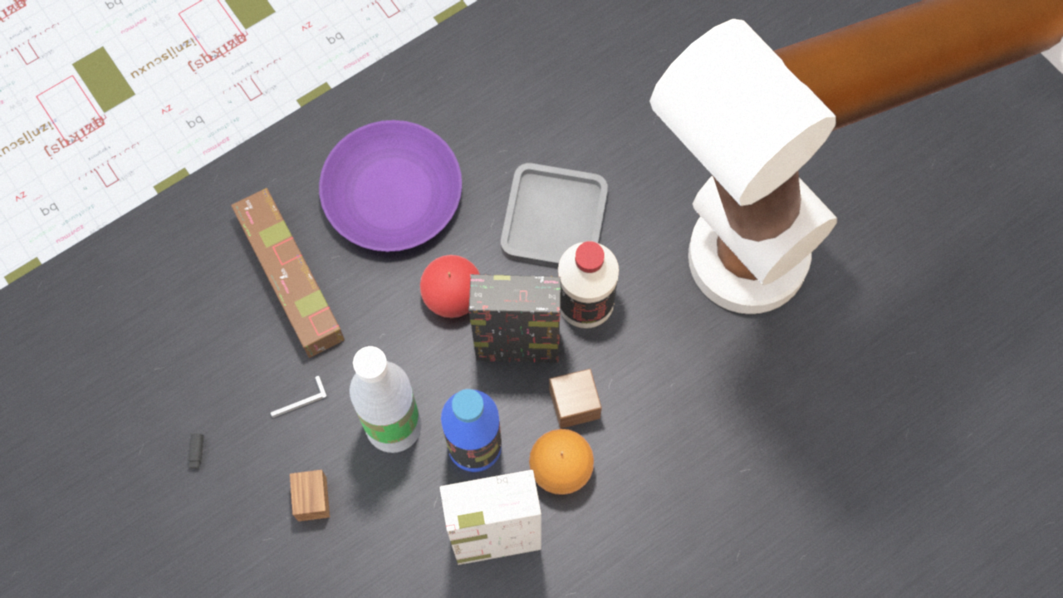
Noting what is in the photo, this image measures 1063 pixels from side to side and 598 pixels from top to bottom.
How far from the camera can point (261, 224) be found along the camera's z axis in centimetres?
160.0

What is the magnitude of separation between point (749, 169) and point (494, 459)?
21.25 inches

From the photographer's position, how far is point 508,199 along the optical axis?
1651 millimetres

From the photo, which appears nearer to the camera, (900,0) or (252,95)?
(900,0)

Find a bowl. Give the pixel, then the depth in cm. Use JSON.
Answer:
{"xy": [390, 185], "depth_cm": 165.3}

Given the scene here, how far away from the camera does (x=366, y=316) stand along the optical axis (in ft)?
5.27

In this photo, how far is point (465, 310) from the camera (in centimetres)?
156.8

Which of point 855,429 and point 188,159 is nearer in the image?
point 855,429

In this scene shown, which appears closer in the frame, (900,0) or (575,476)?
(575,476)

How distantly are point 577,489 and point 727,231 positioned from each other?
0.31 metres

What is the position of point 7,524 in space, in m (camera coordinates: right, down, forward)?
(-0.549, 0.237, 1.531)

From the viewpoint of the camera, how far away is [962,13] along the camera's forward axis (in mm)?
1229

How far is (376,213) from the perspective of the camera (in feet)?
5.38

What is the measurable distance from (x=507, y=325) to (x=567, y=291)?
84 mm

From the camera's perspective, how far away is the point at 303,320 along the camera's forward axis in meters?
1.56

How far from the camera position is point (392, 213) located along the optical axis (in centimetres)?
164.1

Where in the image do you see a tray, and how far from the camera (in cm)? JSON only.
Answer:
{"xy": [551, 213], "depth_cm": 164.2}

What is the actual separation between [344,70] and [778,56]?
1355mm

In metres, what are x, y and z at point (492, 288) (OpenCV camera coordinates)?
(-0.038, -0.010, 1.435)
